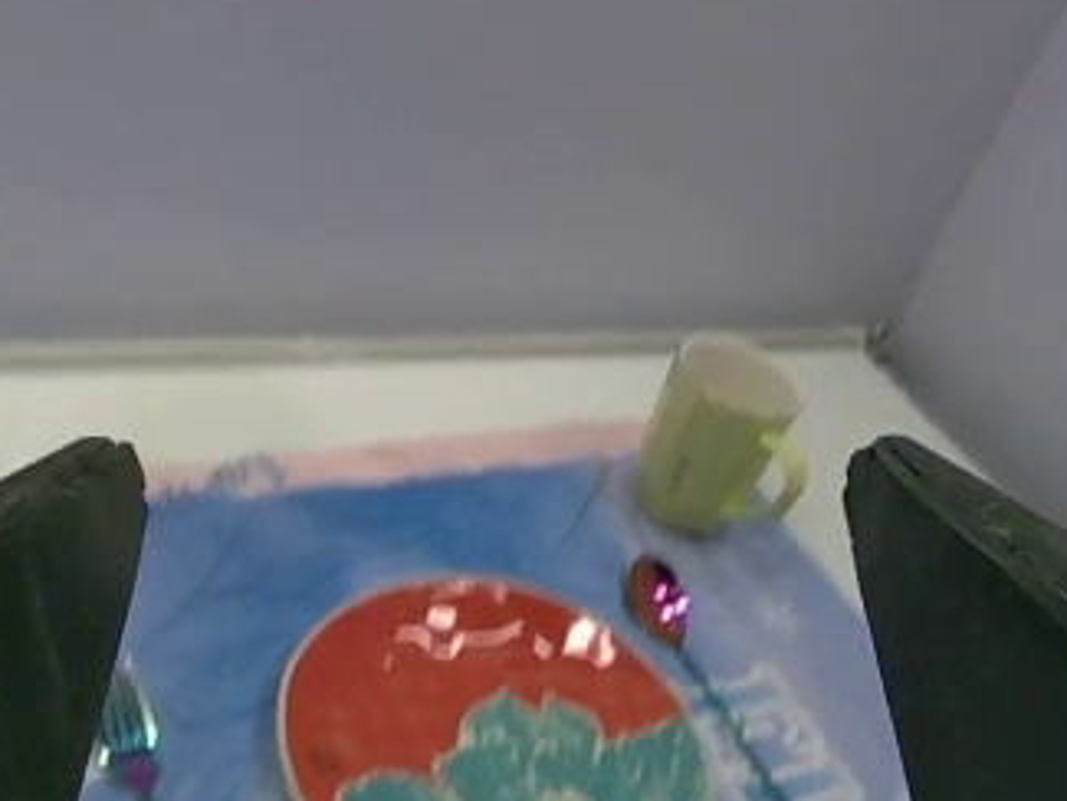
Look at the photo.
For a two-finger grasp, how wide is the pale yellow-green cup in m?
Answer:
0.086
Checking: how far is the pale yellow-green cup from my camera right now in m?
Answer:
0.809
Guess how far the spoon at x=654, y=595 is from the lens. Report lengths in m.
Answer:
0.747
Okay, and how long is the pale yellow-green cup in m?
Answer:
0.123
